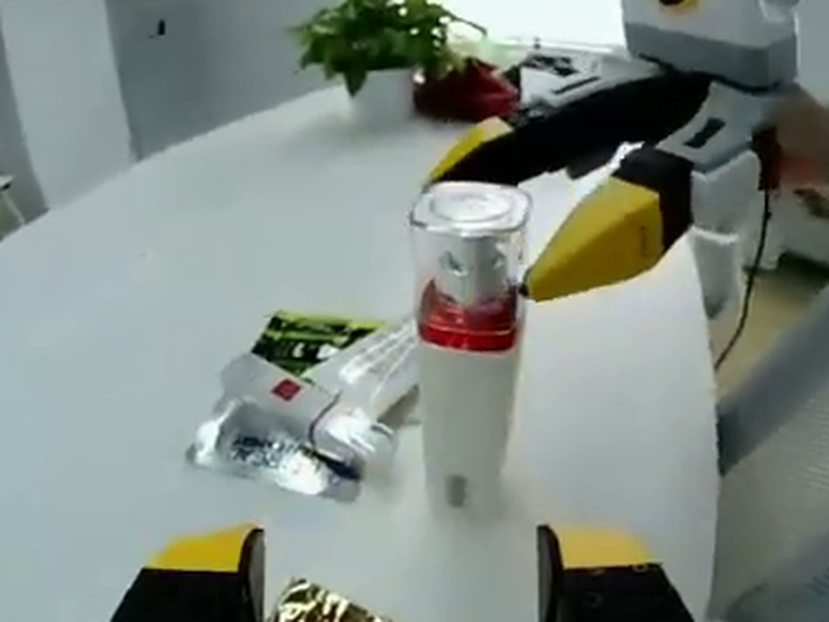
Input: Suppose a robot must pull the silver sachet at column 265, row 446, not push it, so it ends up further off-centre in the image. Which side of the silver sachet at column 265, row 446 should the gripper hold, right or left?
Output: left
Input: Which side of the photo, bottom or top, should a crop start from so that the white tube disappears before the potted plant?
Output: bottom
Input: If the silver sachet at column 265, row 446 and the white bottle at column 466, row 384 exchange spots in this image, where does the white bottle at column 466, row 384 sit relative to the silver sachet at column 265, row 446, left or right?
Output: left
Input: If this photo were mirrored left-to-right, would the green-black packet at column 311, row 331 then appear to the right of the white bottle at column 466, row 384?
Output: yes
